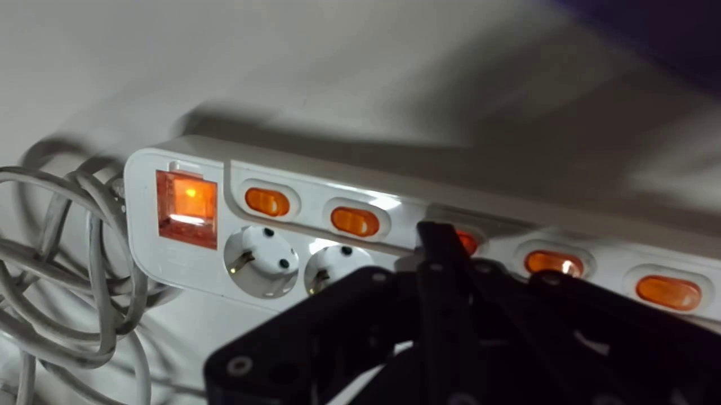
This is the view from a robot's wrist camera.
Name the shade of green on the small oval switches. They're orange, not green.
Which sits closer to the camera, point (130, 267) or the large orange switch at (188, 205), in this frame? large orange switch at (188, 205)
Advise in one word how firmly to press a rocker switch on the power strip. Gently
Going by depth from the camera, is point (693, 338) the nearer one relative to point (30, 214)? yes
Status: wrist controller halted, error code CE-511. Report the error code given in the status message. The error code is CE-511.
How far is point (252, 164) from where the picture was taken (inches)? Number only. 7.4
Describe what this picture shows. A dark gripper reaches over a white power strip with orange switches and round sockets, with a coiled pale cable lying to its left on a light surface.
